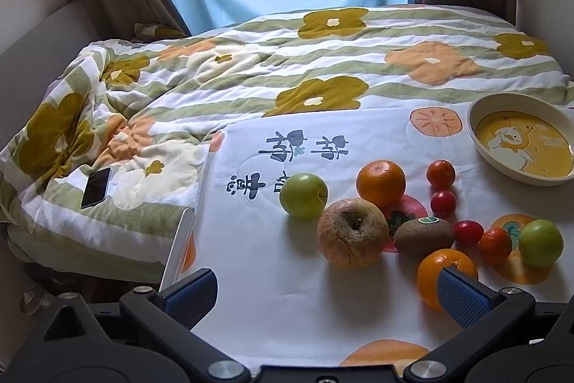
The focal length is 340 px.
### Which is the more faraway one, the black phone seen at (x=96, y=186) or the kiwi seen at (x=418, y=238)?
Farther: the black phone

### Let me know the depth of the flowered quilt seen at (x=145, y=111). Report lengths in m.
It's about 1.001 metres away.

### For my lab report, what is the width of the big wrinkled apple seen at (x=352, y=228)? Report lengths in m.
Somewhere near 0.070 metres.

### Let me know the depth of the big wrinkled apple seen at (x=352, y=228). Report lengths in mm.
That's 332 millimetres.

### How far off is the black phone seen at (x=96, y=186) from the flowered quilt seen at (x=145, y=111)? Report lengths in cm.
Looks like 34.0 centimetres.

